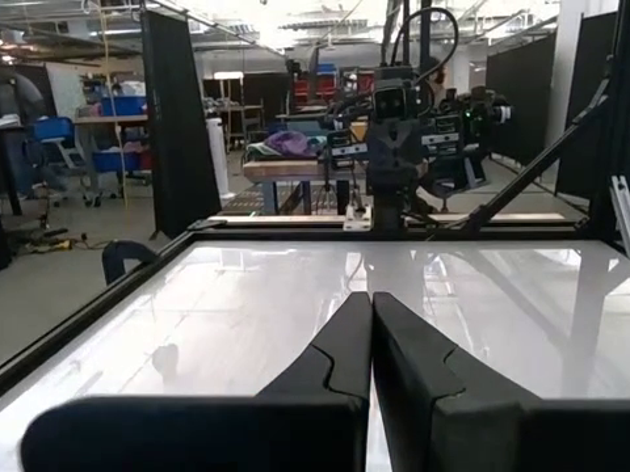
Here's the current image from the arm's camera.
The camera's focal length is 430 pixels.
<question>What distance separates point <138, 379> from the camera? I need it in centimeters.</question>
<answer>Somewhere near 40.3 cm.</answer>
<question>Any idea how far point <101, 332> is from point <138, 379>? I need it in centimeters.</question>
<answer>Straight line: 12.5 cm.</answer>
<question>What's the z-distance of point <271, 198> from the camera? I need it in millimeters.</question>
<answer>1928 mm from the camera.</answer>
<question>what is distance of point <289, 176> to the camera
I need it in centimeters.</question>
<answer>Looks like 183.6 cm.</answer>
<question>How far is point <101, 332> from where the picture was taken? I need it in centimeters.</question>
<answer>Maybe 49.7 cm.</answer>
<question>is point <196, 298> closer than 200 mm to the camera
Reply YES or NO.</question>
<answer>NO</answer>
